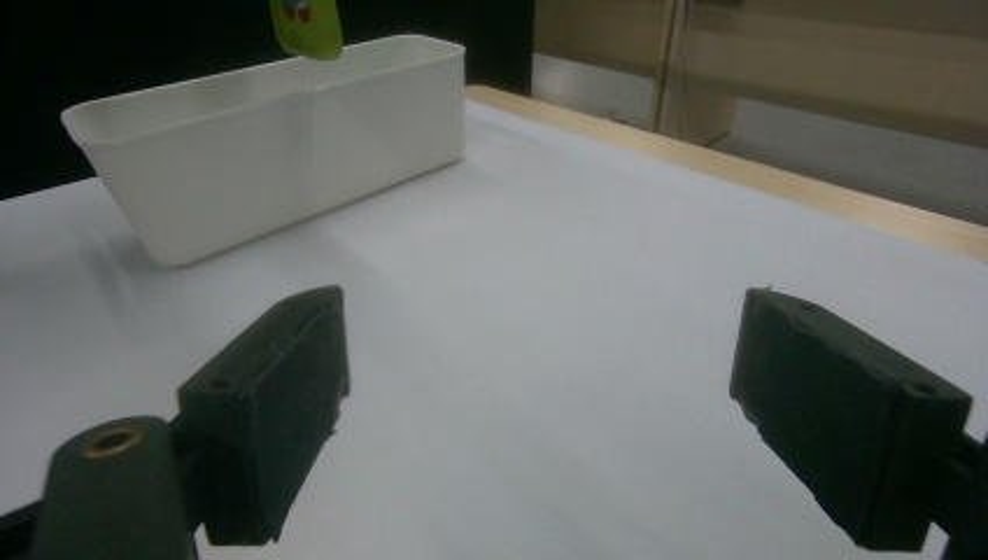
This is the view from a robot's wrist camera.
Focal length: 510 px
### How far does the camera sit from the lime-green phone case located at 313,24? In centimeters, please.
Roughly 29.5 centimeters.

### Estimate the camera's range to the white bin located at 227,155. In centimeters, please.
32.6 centimeters, roughly.

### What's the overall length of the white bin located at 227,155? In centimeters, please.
That's around 25.7 centimeters.

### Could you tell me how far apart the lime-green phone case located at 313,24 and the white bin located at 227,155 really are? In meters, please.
Around 0.101 meters.

